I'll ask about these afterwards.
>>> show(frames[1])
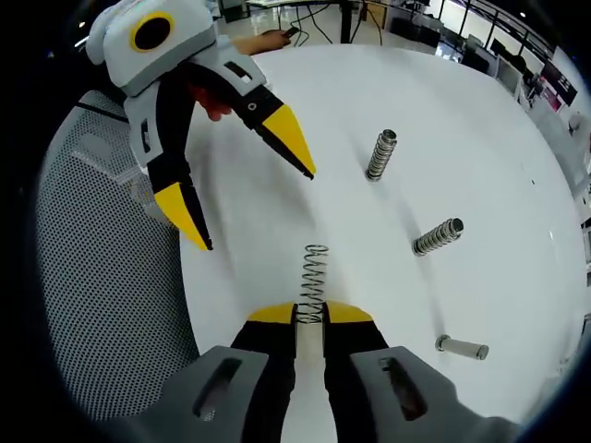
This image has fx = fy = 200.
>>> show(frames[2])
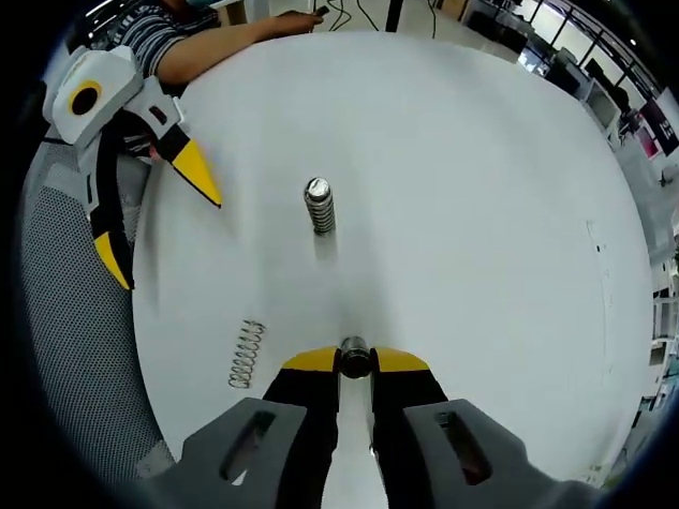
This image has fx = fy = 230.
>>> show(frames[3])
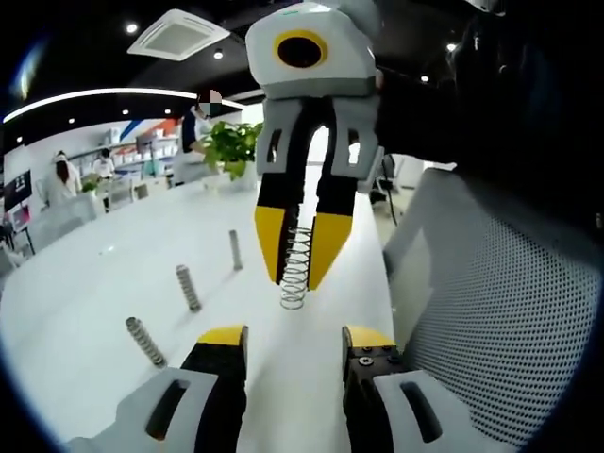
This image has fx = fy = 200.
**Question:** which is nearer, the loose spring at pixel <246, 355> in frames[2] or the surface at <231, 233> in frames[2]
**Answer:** Comparing how far the loose spring at pixel <246, 355> in frames[2] and the surface at <231, 233> in frames[2] are from the camera, the nearer is the loose spring at pixel <246, 355> in frames[2].

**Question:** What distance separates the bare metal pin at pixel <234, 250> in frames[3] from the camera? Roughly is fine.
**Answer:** The distance from the camera to the bare metal pin at pixel <234, 250> in frames[3] is 27 cm.

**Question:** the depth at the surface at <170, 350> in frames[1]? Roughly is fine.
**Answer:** From the lens, the surface at <170, 350> in frames[1] is about 12 cm away.

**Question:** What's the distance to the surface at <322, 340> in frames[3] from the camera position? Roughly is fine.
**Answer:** Measured from the camera, the surface at <322, 340> in frames[3] is 17 cm away.

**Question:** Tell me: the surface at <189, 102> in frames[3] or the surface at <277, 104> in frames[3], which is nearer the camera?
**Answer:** The surface at <189, 102> in frames[3] and the surface at <277, 104> in frames[3] differ in depth, and the closer of them is the surface at <277, 104> in frames[3].

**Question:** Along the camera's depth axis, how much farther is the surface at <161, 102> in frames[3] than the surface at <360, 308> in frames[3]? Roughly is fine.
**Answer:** The extra depth of the surface at <161, 102> in frames[3] over the surface at <360, 308> in frames[3] is 310 cm.

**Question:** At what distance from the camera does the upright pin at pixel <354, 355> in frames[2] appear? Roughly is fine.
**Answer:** The upright pin at pixel <354, 355> in frames[2] has a depth from the camera of 11 cm.

